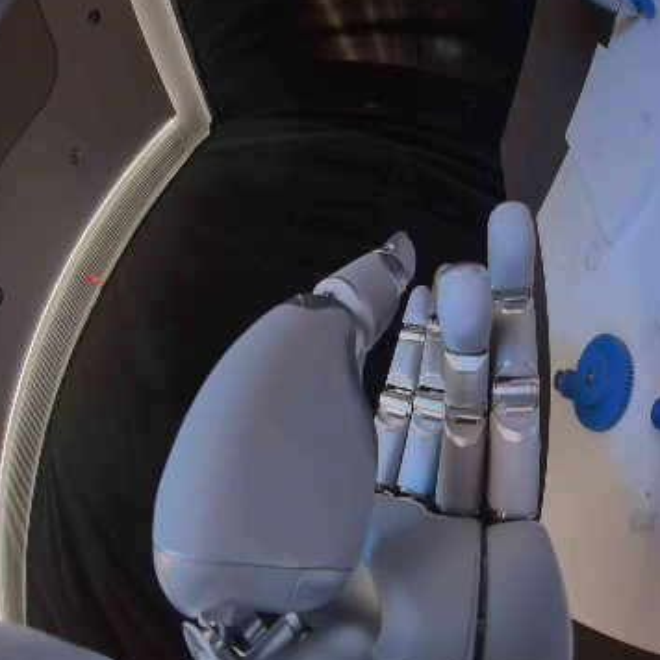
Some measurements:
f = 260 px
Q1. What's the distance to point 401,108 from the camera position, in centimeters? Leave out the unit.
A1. 95.7

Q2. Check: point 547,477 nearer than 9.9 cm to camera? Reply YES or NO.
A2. NO

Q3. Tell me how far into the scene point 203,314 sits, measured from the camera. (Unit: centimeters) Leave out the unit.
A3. 81.9

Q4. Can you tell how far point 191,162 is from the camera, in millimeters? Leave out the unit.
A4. 1216

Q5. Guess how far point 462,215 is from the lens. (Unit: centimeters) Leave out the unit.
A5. 77.8

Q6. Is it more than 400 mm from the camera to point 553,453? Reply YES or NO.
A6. NO

